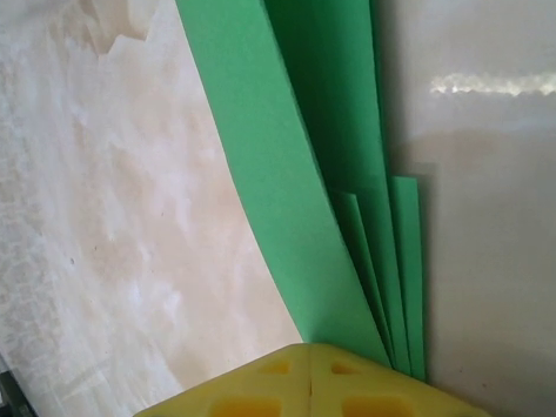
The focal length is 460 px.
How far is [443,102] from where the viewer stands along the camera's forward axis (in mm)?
63

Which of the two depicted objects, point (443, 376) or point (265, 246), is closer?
point (443, 376)

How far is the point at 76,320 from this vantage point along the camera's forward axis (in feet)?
0.774

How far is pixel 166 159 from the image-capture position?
130 mm

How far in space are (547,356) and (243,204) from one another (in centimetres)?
6.0

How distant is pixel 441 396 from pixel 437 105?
43 millimetres

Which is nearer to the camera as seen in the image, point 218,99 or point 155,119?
point 218,99

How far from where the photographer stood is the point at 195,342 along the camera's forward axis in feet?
0.459

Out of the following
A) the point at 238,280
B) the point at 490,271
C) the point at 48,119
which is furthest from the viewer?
the point at 48,119

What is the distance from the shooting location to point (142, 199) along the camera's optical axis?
0.146 metres

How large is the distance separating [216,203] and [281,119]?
41 millimetres

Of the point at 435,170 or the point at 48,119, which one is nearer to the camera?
the point at 435,170

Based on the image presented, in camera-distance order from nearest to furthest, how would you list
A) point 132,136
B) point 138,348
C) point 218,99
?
point 218,99 → point 132,136 → point 138,348

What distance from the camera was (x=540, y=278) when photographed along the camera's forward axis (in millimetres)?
58

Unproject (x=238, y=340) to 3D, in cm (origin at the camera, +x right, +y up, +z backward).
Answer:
(-1.0, -3.4, -12.1)

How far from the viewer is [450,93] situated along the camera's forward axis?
0.062 m

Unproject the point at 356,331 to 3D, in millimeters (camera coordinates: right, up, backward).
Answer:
(14, -22, -82)

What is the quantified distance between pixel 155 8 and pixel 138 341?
0.386 feet

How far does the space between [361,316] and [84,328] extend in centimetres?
18.8

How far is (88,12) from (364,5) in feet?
0.375

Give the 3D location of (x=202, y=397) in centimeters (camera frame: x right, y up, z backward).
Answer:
(-1.1, -2.9, -7.1)

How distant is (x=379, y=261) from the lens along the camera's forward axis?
7.5 centimetres

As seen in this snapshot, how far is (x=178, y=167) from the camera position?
0.411 ft
